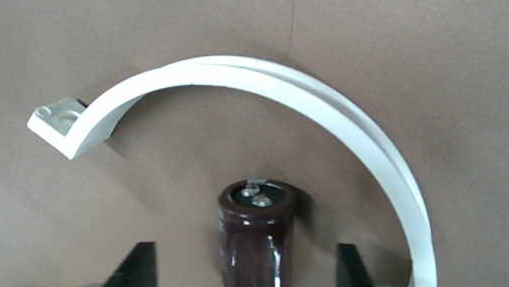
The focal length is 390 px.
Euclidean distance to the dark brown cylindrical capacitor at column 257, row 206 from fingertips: 36 mm
